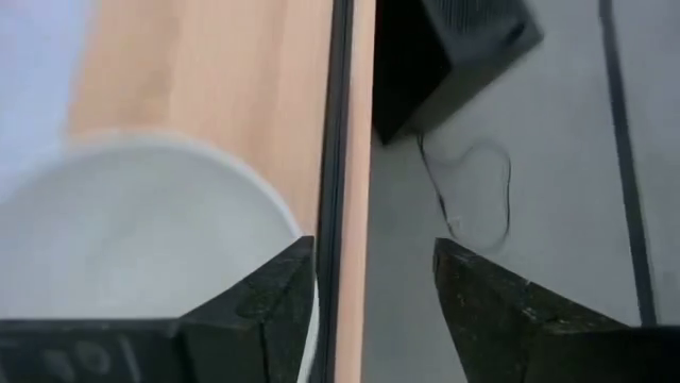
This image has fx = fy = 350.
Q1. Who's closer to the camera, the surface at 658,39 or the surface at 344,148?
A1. surface at 344,148

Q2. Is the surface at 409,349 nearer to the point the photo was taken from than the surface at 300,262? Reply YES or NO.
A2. NO

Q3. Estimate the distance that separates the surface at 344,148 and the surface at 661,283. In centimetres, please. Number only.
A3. 161.2

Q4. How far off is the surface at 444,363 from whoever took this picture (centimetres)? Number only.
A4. 114.1

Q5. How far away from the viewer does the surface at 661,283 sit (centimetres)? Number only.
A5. 130.5

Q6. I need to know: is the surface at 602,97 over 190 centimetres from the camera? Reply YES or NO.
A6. NO

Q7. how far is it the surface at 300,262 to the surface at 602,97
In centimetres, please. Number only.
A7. 180.3

